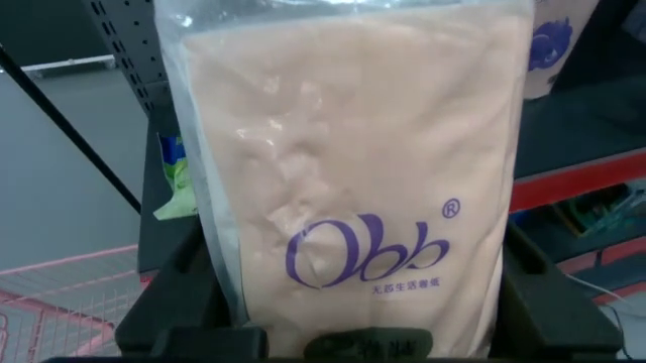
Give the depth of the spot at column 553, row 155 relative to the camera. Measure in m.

Roughly 0.420 m from the viewpoint.

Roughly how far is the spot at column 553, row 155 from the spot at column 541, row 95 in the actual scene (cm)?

Roughly 12.4 cm in a straight line.

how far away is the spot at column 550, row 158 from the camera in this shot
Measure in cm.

41.8 cm or so.

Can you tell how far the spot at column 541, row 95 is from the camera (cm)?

Approximately 49.0 cm.

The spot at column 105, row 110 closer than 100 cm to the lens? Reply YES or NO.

NO.

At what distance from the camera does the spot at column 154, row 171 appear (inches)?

Maybe 16.7 in.

